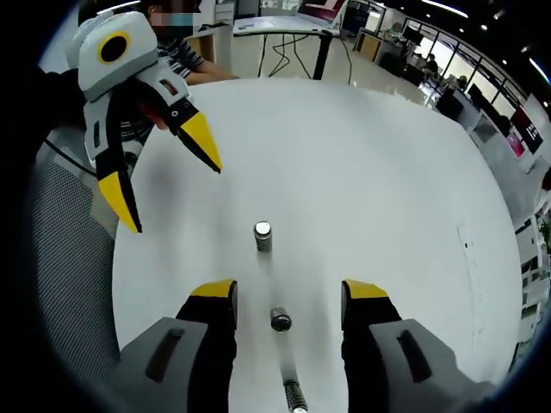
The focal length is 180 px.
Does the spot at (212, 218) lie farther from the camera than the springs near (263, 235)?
Yes

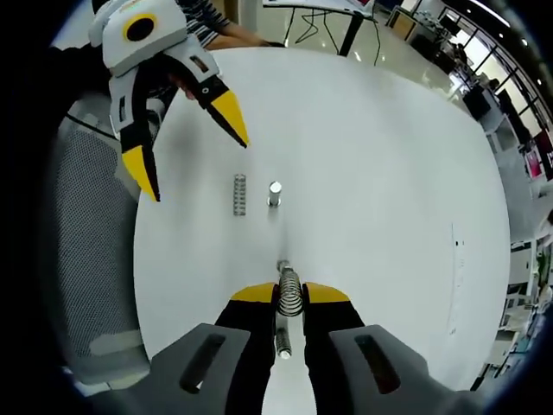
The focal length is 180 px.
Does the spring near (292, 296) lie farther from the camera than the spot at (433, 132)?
No

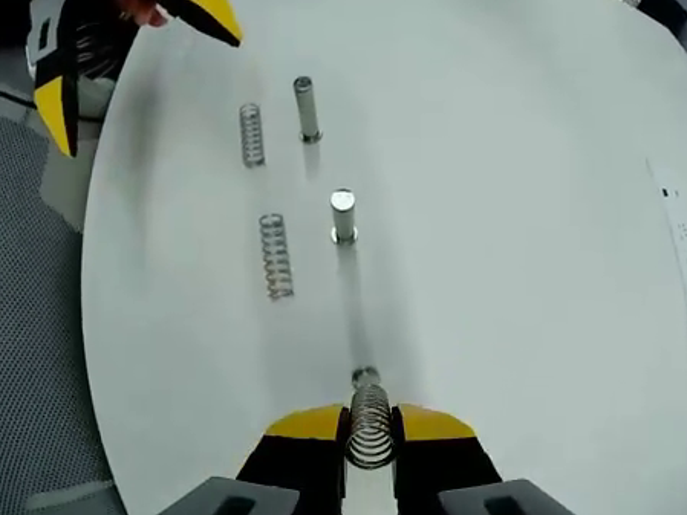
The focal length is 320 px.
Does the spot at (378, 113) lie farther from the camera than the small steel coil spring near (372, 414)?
Yes

